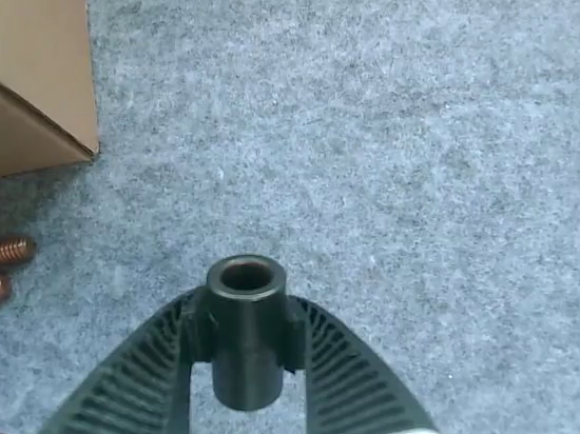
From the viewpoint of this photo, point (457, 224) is 17.2 cm away.
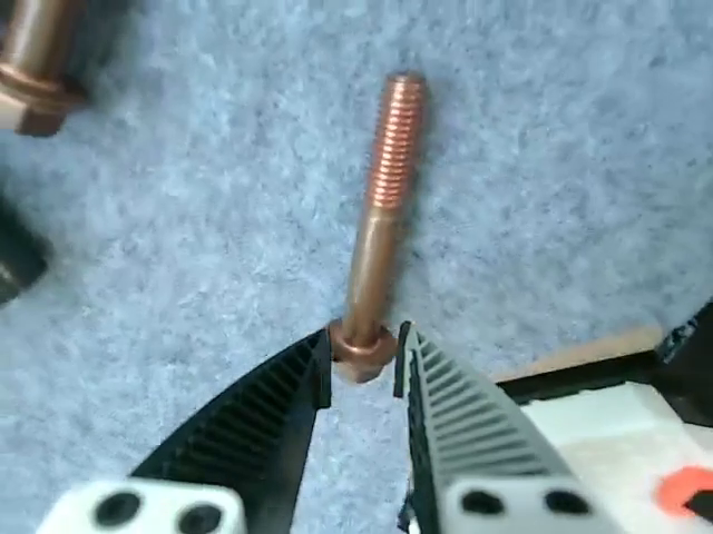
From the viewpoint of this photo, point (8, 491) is 16.2 cm away.
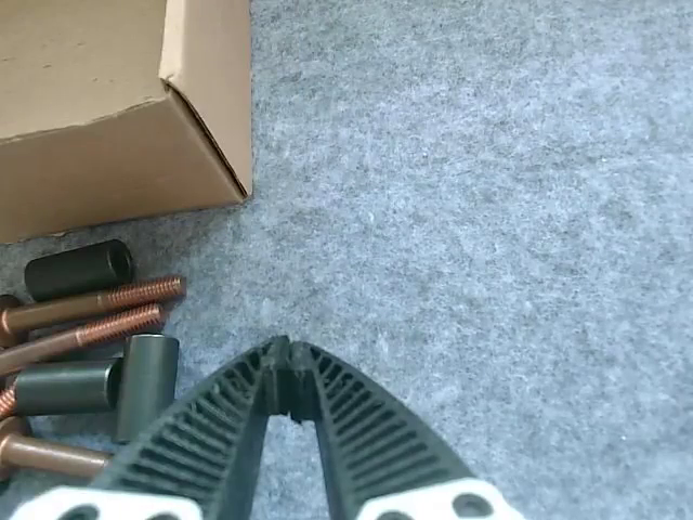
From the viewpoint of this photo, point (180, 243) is 19.9 cm away.
